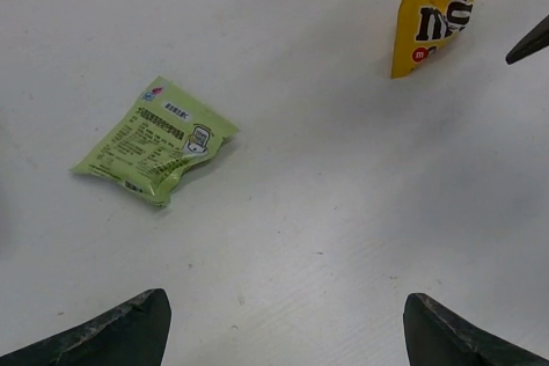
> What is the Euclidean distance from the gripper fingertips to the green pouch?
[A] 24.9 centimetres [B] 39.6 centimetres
A
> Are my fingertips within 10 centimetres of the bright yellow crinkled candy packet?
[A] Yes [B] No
B
